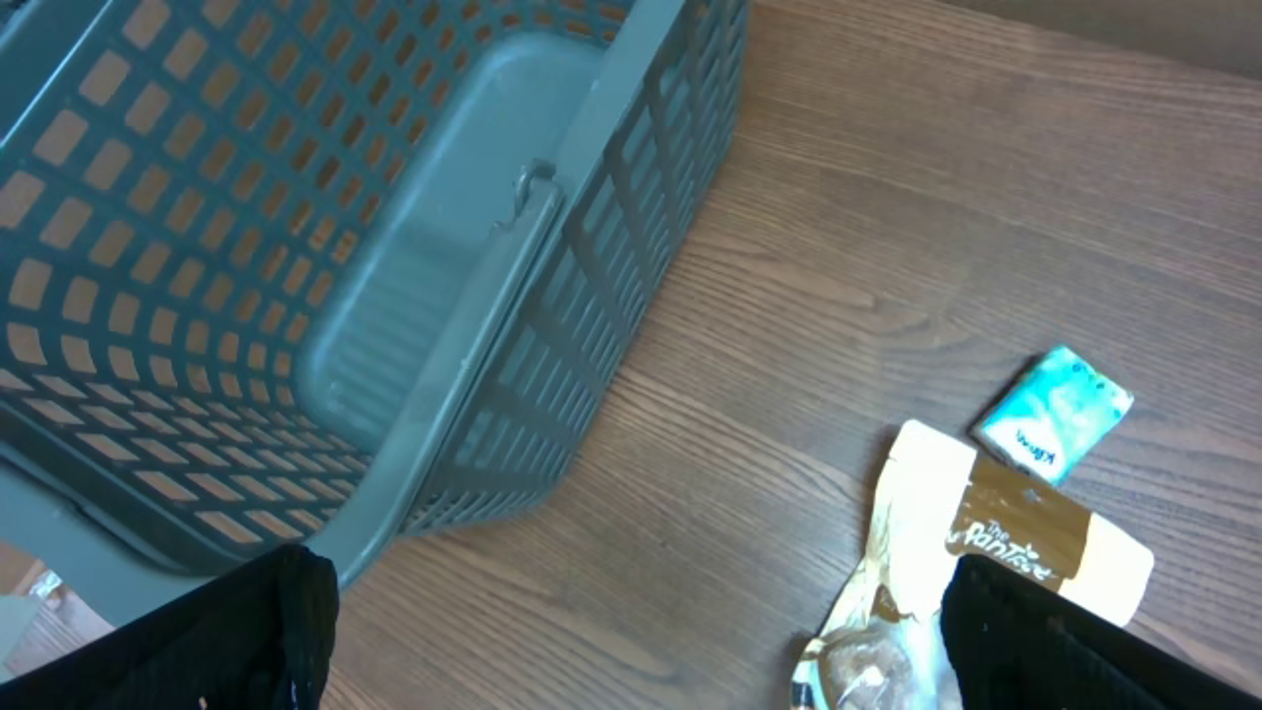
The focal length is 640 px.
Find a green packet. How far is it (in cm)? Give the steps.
Location: (1061, 405)
Opposite edges: (1010, 464), (1094, 371)
Apparent size = sqrt((1094 - 1010)^2 + (464 - 371)^2) = 125 px
Physical size: about 7.7 cm
Distance = focal length * physical size / apparent size = 640 * 7.7 / 125 = 39.4 cm
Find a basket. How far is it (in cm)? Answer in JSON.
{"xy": [348, 198], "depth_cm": 46.8}
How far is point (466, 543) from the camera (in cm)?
45.3
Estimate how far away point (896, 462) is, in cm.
37.7
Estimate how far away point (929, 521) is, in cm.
36.0
